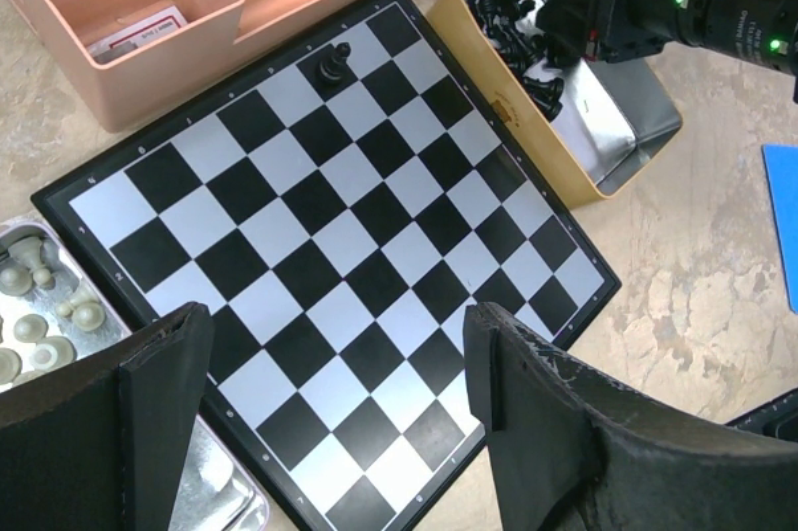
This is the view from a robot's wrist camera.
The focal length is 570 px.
[request] Can you see if the board located at (340, 209) is left of the fingertips?
[reply] yes
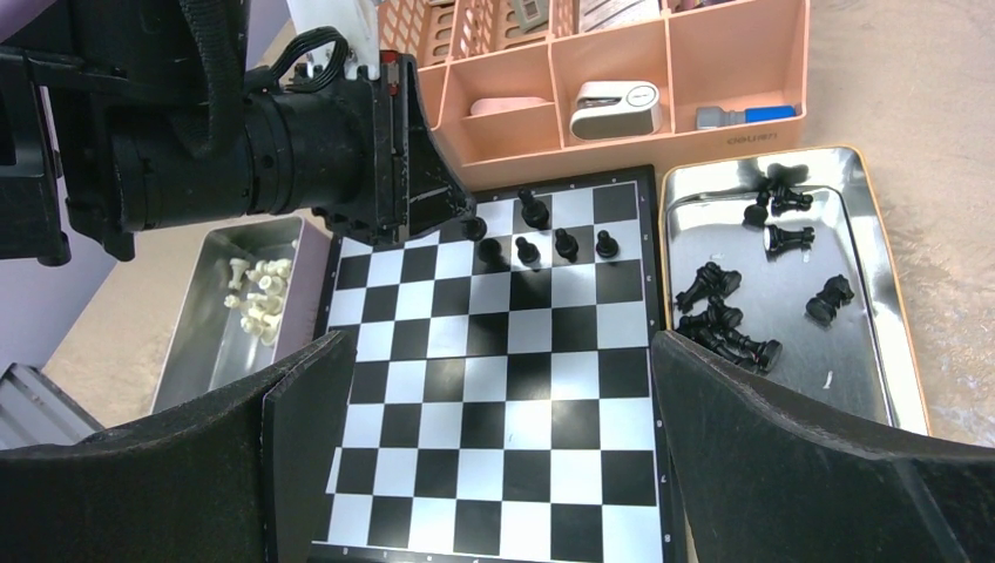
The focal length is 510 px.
[request] Can you see if the black pawn located at (606, 249) is left of the fingertips?
[reply] no
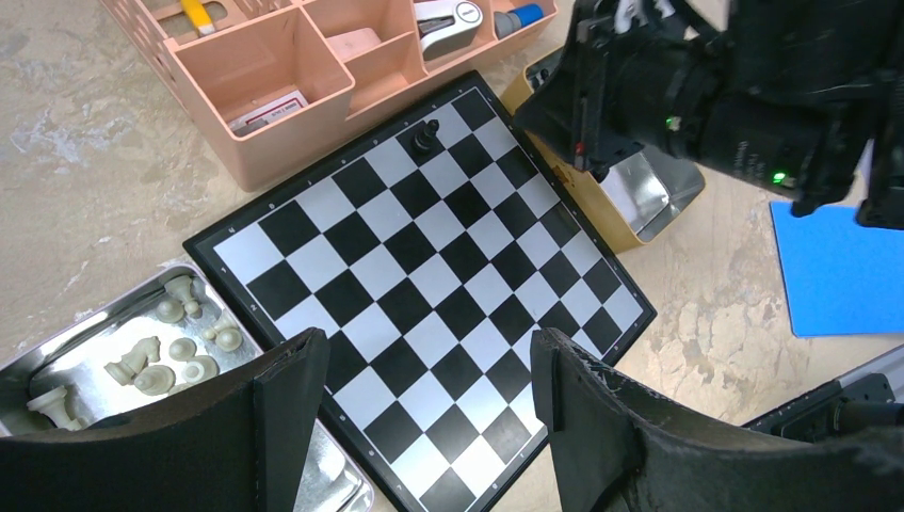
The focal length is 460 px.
[request] Can you see if the silver tray located at (64, 363) is left of the fingertips?
[reply] yes
